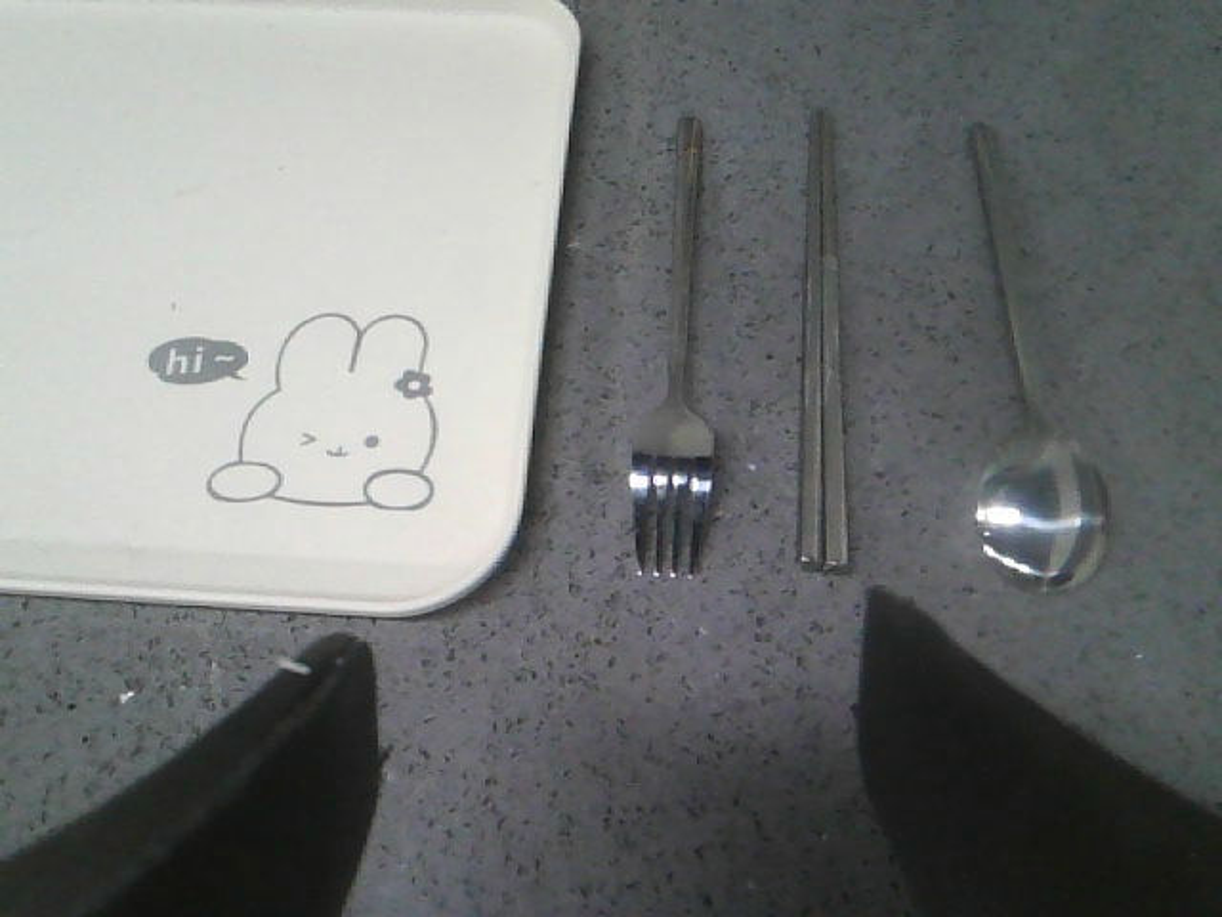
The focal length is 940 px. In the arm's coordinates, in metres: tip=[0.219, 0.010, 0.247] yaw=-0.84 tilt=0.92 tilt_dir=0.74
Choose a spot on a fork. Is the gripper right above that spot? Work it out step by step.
Fork: pixel (673, 440)
Spot straight below the gripper: (640, 863)
Gap right in the image: about 0.014 m
Gap up in the image: about 0.115 m
Image right, in the arm's axes = (cos(yaw), sin(yaw)) = (cos(-0.84), sin(-0.84)) = (0.667, -0.745)
Image up, in the arm's axes = (-sin(yaw), cos(yaw)) = (0.745, 0.667)
Move = gap right * image right + gap up * image up = 0.014 * (0.667, -0.745) + 0.115 * (0.745, 0.667) = (0.095, 0.066) m
Goal = tip + move = (0.219, 0.010) + (0.095, 0.066) = (0.314, 0.076) m
Distance to move = sqrt(0.095^2 + 0.066^2) = 0.116 m
Lined up (within 0.02 m)? 0.116 >= 0.02, so no
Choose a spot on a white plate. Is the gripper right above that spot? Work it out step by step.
White plate: pixel (277, 211)
Spot straight below the gripper: (640, 863)
Gap right in the image: about -0.122 m
Gap up in the image: about 0.214 m
Image right, in the arm's axes = (cos(yaw), sin(yaw)) = (cos(-0.84), sin(-0.84)) = (0.667, -0.745)
Image up, in the arm's axes = (-sin(yaw), cos(yaw)) = (0.745, 0.667)
Move = gap right * image right + gap up * image up = -0.122 * (0.667, -0.745) + 0.214 * (0.745, 0.667) = (0.078, 0.234) m
Goal = tip + move = (0.219, 0.010) + (0.078, 0.234) = (0.297, 0.244) m
Distance to move = sqrt(0.078^2 + 0.234^2) = 0.247 m
Lined up (within 0.02 m)? 0.247 >= 0.02, so no
